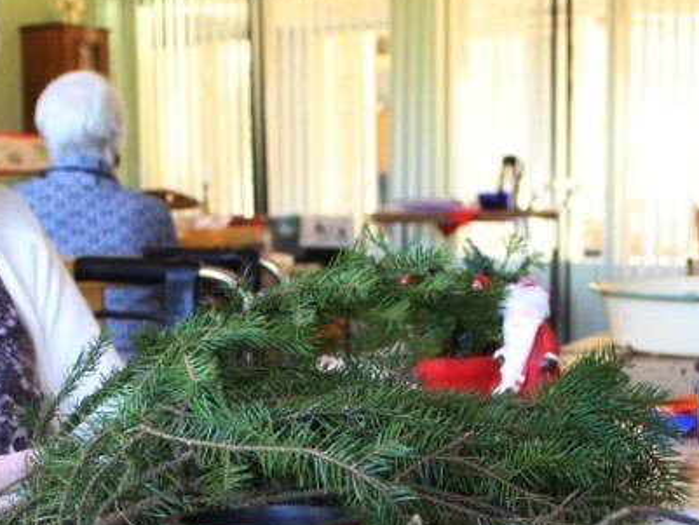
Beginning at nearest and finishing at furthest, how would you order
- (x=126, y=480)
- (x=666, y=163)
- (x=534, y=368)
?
(x=126, y=480) < (x=534, y=368) < (x=666, y=163)

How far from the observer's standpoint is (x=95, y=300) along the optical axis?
254cm

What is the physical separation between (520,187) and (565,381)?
241 inches

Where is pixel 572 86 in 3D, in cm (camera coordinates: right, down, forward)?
(118, -93, 709)

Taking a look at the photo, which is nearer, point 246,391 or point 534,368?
point 246,391

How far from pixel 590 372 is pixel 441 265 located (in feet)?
0.66

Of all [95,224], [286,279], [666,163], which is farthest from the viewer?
[666,163]

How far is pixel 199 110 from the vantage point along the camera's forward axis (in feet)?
26.2

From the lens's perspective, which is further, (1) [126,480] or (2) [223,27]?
(2) [223,27]

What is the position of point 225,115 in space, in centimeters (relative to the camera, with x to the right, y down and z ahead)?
(-74, -87, 792)

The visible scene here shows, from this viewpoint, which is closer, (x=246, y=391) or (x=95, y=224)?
(x=246, y=391)

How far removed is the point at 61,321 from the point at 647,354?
0.88m

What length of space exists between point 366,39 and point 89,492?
6.88m

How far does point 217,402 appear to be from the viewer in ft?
2.72

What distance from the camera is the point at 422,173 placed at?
744 cm

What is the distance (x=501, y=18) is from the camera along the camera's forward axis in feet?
23.6

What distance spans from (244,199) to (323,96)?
0.80 metres

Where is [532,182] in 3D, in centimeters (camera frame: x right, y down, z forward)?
(99, -43, 723)

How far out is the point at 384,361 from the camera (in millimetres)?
1100

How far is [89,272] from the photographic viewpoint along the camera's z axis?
2.05m

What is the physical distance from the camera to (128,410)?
843mm

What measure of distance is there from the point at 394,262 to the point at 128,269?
100 centimetres

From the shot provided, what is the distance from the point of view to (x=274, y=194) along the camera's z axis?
25.7 feet
